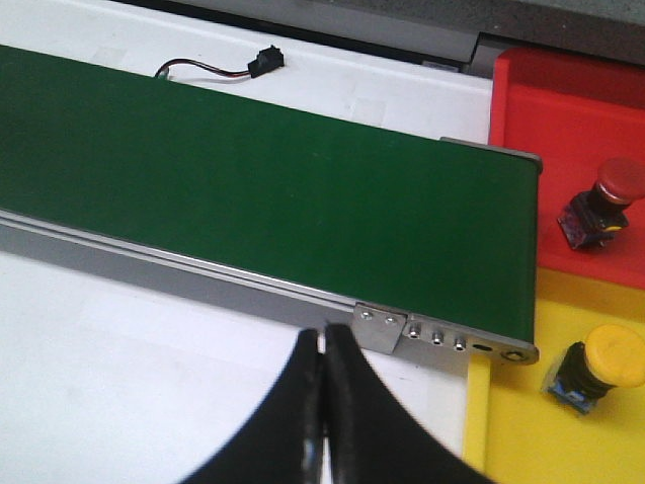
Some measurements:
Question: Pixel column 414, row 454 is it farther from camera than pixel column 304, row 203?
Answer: no

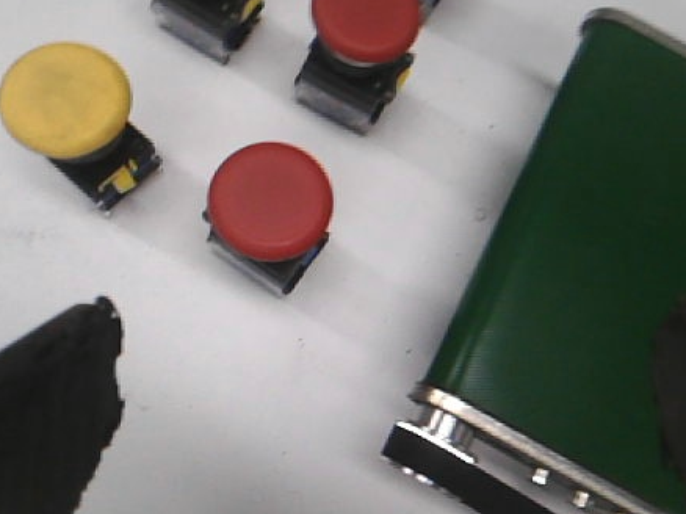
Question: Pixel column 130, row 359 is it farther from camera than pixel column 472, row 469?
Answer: yes

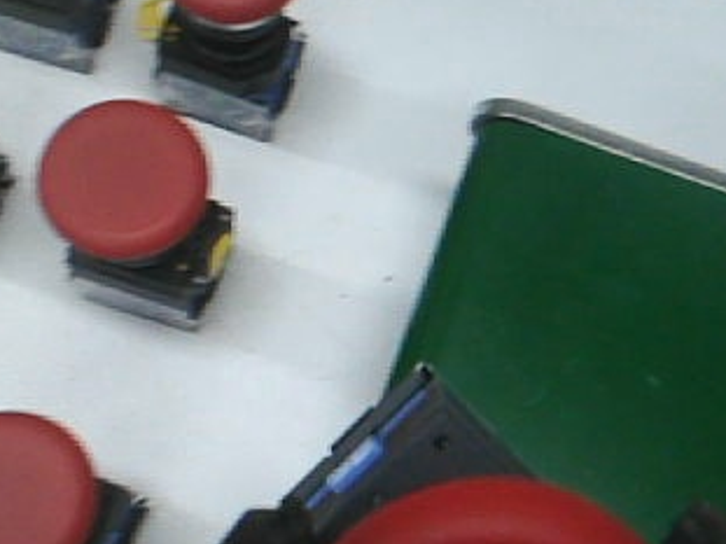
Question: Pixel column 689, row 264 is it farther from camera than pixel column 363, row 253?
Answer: no

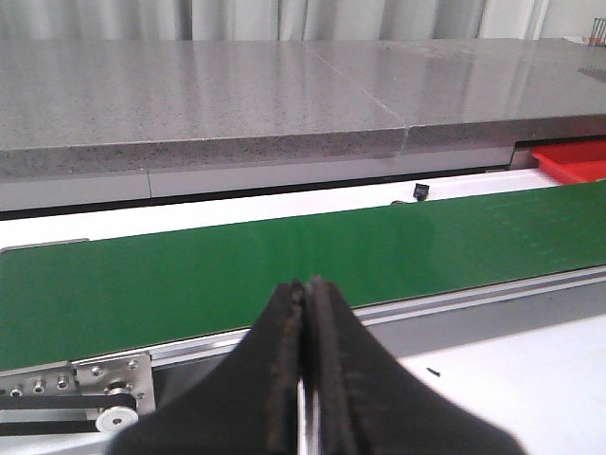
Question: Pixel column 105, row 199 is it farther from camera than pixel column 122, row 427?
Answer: yes

